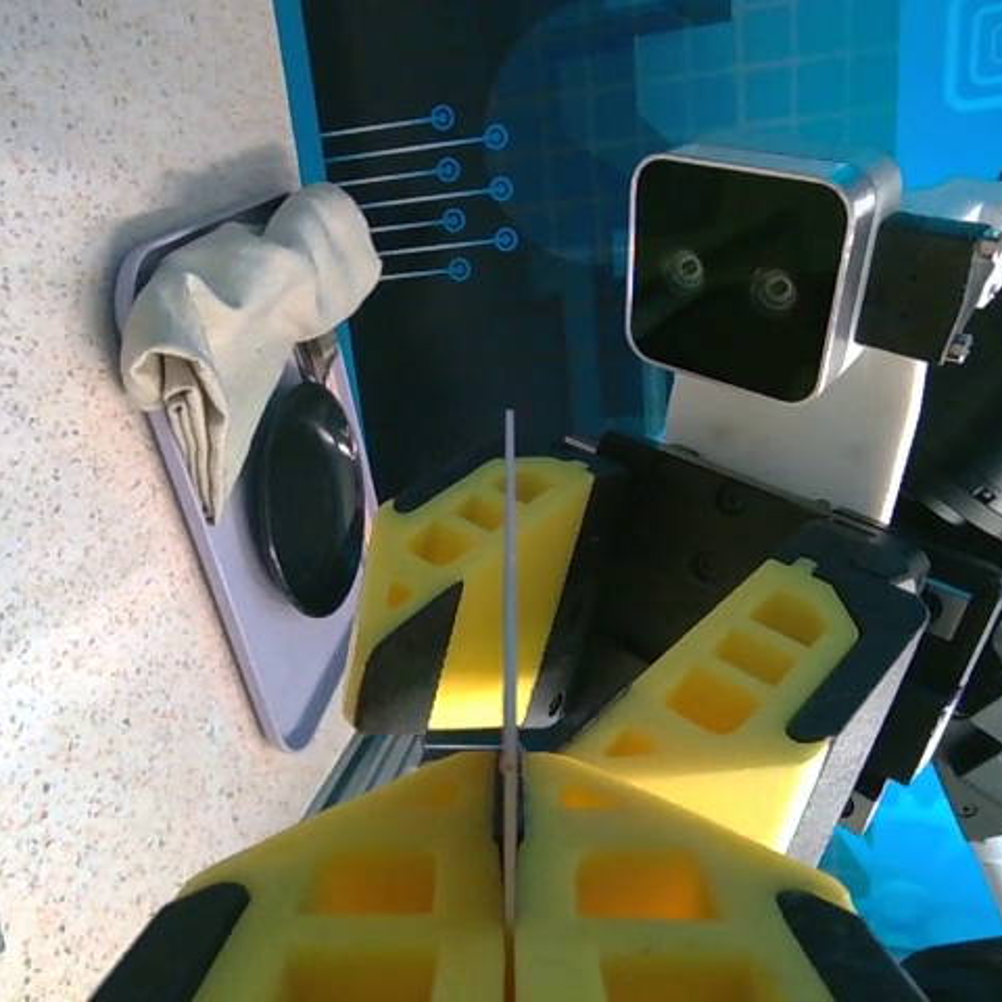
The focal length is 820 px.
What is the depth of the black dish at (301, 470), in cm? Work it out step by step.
True size ≈ 14.4 cm
Opposite edges: (298, 385), (313, 616)
Size in pixels = √((313 − 298)² + (616 − 385)²) = 231 px
Distance from the camera = focal length × true size ÷ size in pixels = 820 × 14.4 ÷ 231 = 51.1 cm
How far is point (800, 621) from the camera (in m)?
0.13
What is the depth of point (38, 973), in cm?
30.6
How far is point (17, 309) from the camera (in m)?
0.31
